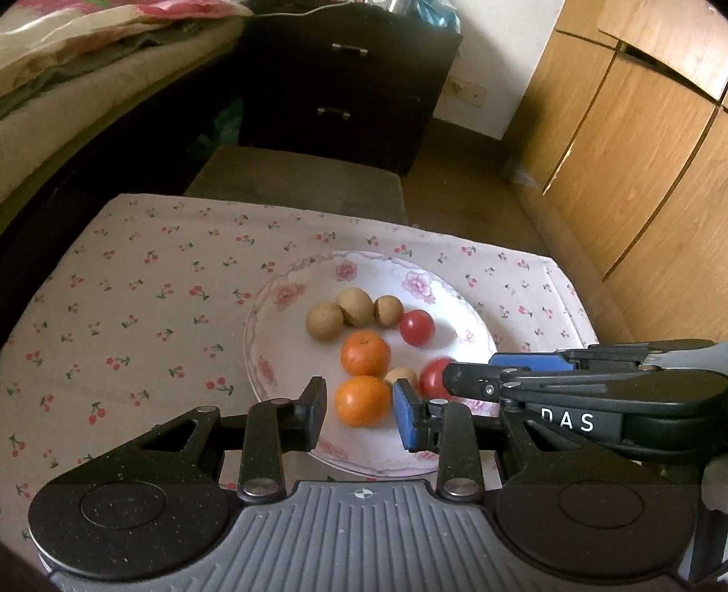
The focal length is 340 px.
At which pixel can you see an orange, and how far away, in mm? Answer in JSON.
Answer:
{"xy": [362, 400], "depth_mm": 197}

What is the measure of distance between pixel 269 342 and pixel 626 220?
0.881m

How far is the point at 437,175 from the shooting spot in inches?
42.90

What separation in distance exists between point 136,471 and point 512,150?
4.789ft

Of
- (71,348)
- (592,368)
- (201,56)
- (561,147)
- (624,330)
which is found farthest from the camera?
(561,147)

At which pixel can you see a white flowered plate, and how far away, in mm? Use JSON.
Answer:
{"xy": [291, 292], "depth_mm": 251}

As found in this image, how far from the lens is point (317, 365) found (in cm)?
23.4

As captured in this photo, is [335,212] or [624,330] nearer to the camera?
[335,212]

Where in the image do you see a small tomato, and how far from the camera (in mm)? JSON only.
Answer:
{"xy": [417, 327], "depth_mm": 252}

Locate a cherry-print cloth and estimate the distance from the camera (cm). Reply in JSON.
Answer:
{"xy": [136, 292], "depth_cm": 23.6}

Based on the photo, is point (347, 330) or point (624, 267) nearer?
point (347, 330)

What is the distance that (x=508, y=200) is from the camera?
1.139 m

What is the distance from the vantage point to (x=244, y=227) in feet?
1.041

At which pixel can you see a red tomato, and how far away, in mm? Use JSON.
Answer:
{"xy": [432, 378], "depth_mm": 221}

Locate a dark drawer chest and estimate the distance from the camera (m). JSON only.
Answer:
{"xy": [346, 87], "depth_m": 0.780}

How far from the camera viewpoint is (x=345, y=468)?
16.7cm

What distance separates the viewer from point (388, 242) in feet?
1.135

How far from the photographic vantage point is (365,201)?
41.2cm

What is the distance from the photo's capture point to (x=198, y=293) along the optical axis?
25.5 centimetres

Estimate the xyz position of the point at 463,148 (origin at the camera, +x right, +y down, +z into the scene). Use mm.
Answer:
(415, -660, 1260)

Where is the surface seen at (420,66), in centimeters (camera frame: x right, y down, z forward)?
(15.3, -64.1, 73.1)

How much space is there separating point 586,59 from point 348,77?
0.789 meters

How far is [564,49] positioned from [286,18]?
94.4cm
